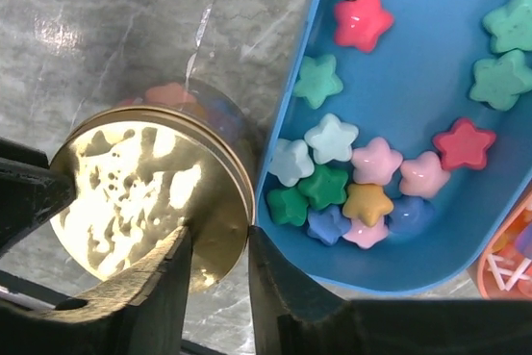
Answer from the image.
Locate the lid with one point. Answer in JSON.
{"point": [142, 200]}

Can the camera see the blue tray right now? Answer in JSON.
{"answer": true}

